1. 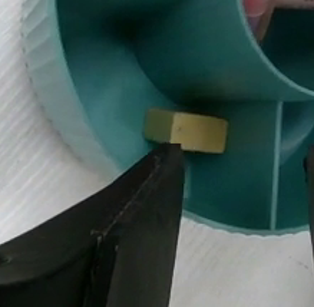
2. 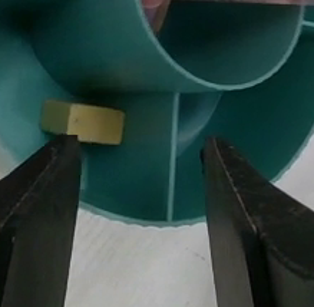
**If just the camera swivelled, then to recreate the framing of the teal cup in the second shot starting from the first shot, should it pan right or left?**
right

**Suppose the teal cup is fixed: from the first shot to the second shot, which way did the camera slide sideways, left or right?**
right

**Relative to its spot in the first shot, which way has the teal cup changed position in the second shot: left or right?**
left

